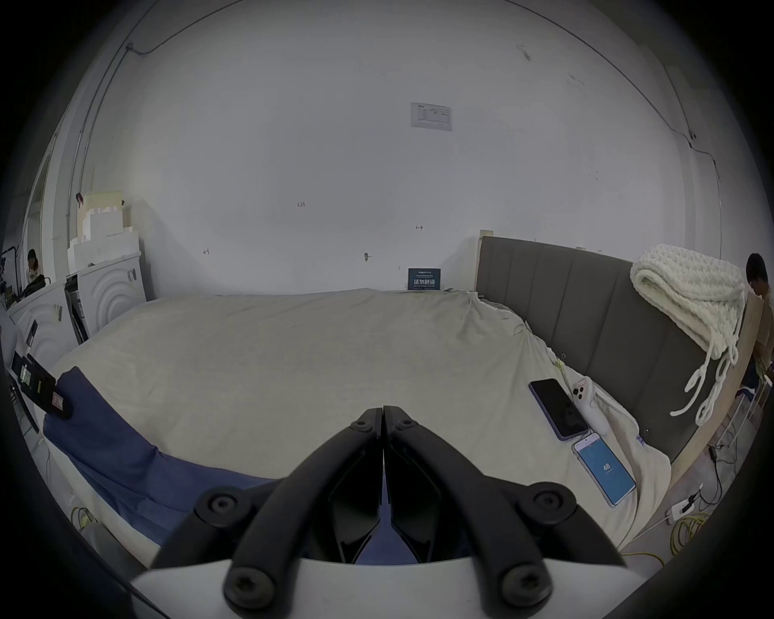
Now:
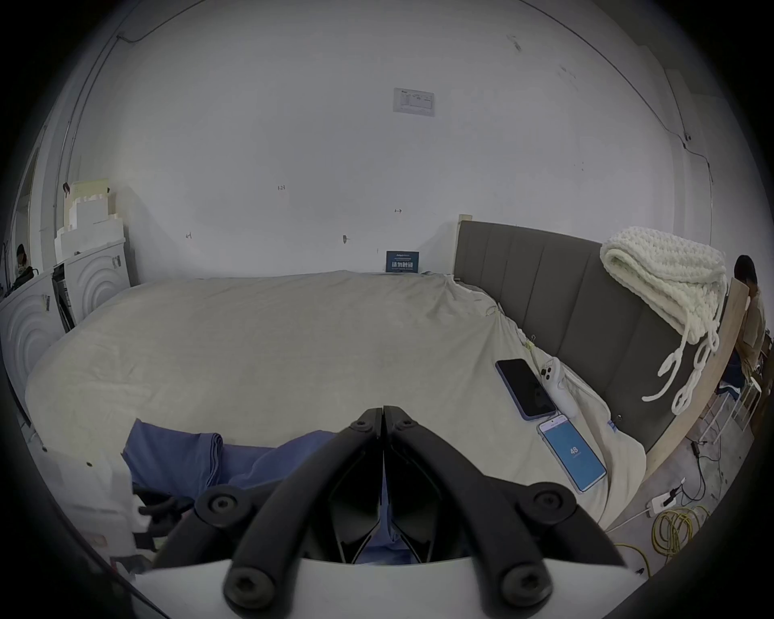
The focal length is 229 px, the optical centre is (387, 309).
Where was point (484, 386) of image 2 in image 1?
[520, 408]
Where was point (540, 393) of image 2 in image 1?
[572, 412]
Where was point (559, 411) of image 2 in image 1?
[591, 429]
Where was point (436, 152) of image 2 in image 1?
[455, 167]
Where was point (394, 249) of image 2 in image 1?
[416, 266]
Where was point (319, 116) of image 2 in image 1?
[337, 132]
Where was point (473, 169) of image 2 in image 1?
[492, 184]
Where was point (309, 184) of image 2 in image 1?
[329, 201]
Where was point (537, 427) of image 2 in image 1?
[572, 447]
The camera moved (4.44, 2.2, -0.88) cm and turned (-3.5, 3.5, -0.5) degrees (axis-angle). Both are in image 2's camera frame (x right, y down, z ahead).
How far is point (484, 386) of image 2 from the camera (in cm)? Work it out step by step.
Match in image 1: (520, 408)
Lens distortion: too large to triangulate
Depth ≈ 40.9 cm
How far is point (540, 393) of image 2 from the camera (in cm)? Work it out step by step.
Match in image 1: (572, 412)
Lens distortion: too large to triangulate
Depth ≈ 37.2 cm
